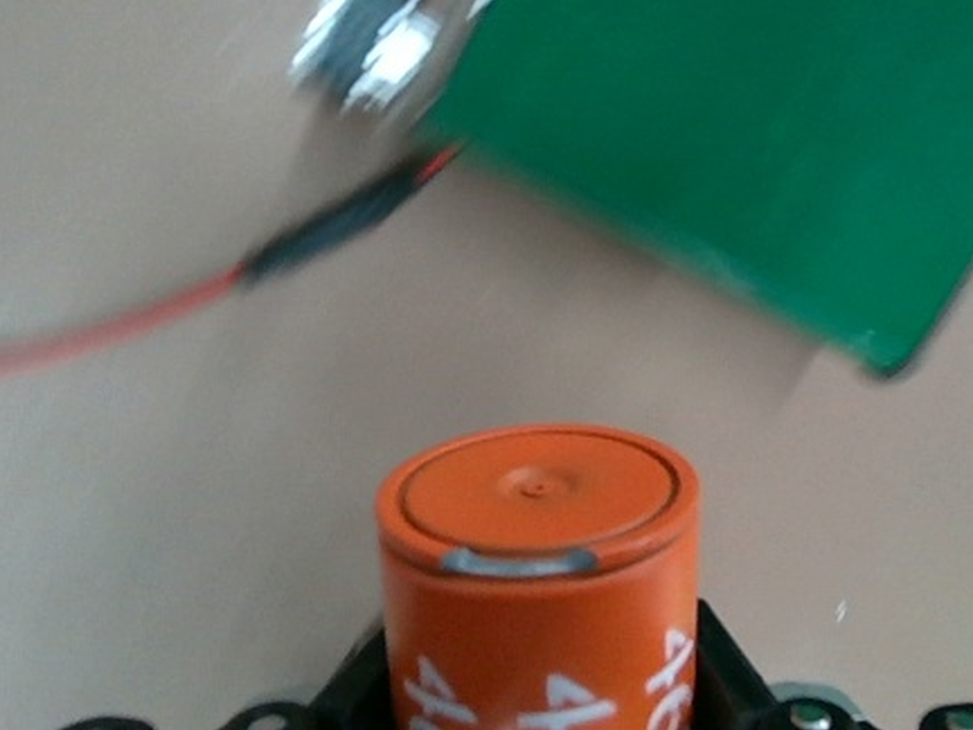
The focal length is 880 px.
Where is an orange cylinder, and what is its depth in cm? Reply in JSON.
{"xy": [539, 544], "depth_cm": 10.5}
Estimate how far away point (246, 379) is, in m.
0.26
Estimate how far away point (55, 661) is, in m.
0.27
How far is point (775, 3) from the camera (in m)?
0.20
